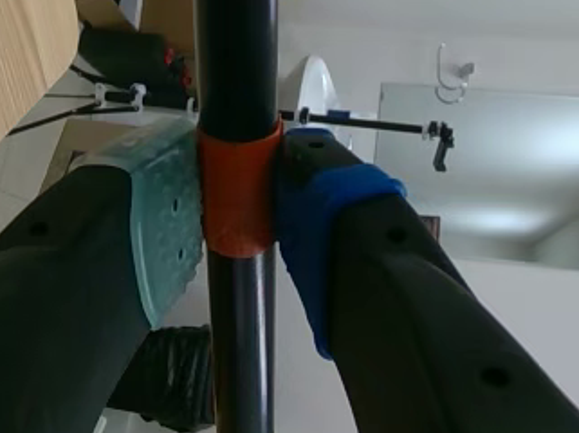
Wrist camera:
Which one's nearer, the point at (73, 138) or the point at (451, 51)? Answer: In the depth comparison of the point at (73, 138) and the point at (451, 51), the closer one is the point at (73, 138).
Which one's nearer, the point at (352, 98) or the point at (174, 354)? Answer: In the depth comparison of the point at (352, 98) and the point at (174, 354), the closer one is the point at (174, 354).
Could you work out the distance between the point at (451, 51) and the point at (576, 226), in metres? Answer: The estimated distance from the point at (576, 226) to the point at (451, 51) is 0.76 m.
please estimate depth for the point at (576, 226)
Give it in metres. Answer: The camera sees the point at (576, 226) at a depth of 2.43 m.
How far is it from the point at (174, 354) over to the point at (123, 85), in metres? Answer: From the point at (174, 354) to the point at (123, 85) it is 0.89 m.
